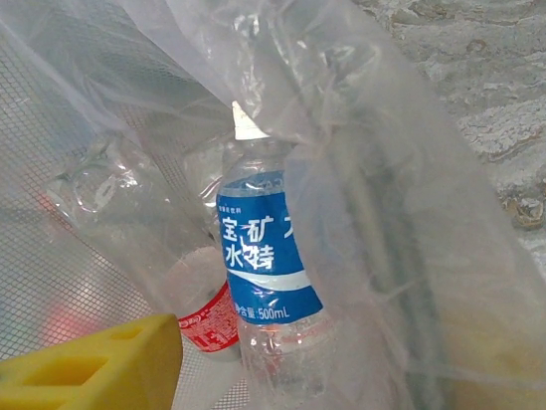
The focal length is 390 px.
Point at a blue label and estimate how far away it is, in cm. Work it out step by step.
Pixel: (271, 290)
Edge pixels: (241, 197), (284, 323)
Span in pixels = √((284 − 241)² + (323 − 197)²) = 133 px
True span ≈ 4.4 cm
Depth = focal length × true span / span in pixels = 390 × 4.4 / 133 = 12.9 cm
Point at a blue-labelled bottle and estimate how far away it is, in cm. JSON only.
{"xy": [286, 329], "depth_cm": 12.9}
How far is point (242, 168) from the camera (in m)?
0.131
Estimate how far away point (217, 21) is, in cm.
11.6
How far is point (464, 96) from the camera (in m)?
0.315
